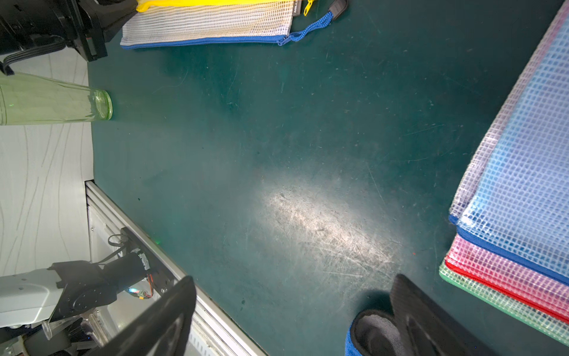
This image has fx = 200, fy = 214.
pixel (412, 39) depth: 0.170m
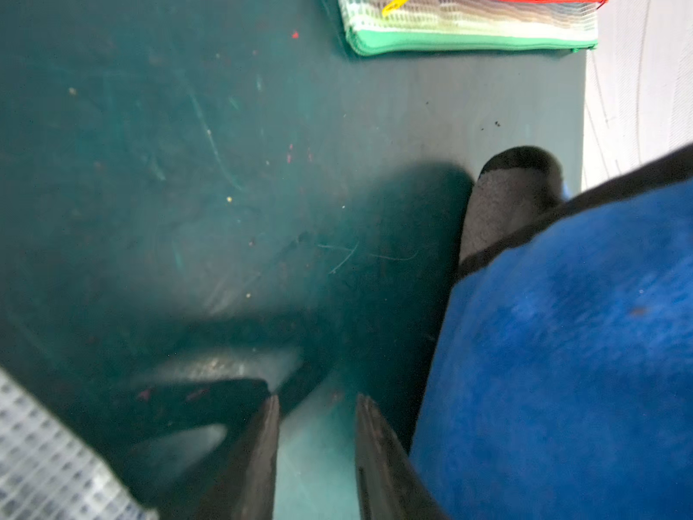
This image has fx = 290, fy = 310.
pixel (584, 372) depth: 0.083m
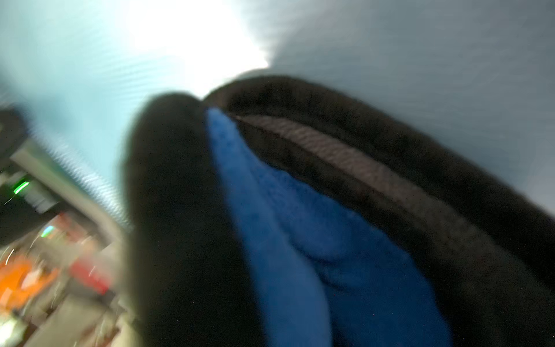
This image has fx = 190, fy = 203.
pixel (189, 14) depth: 0.063m
